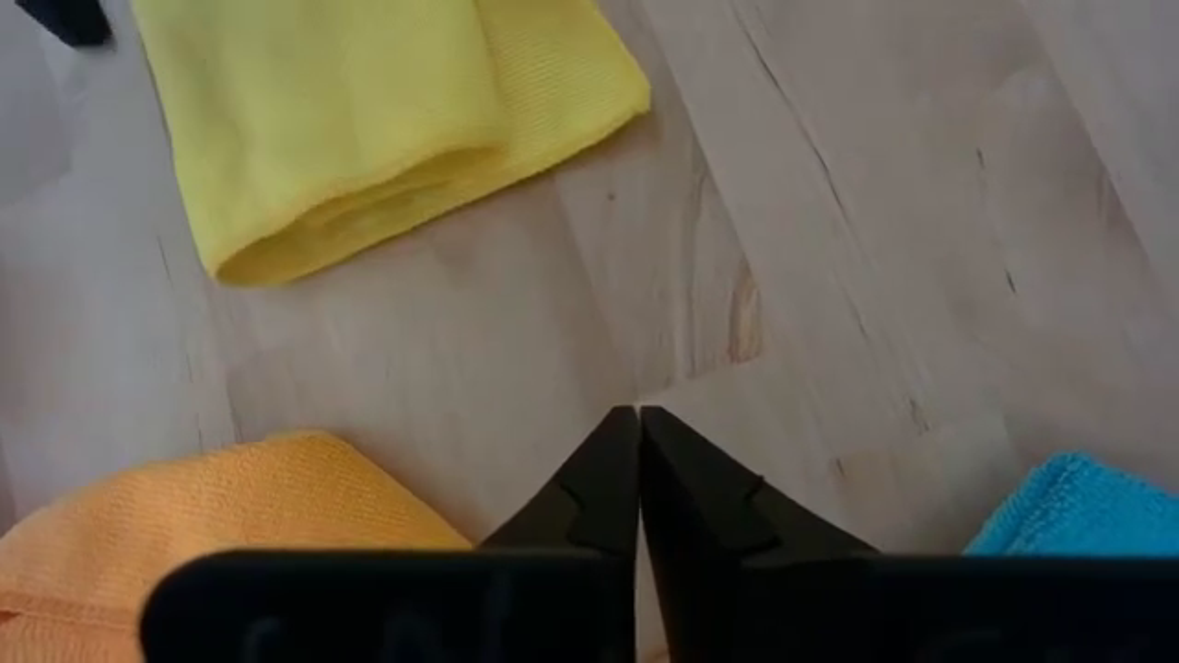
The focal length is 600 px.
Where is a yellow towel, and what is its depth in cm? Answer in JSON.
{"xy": [378, 111], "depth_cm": 18.4}
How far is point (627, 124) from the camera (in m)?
0.18
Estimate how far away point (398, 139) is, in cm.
17.9
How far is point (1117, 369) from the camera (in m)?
0.15
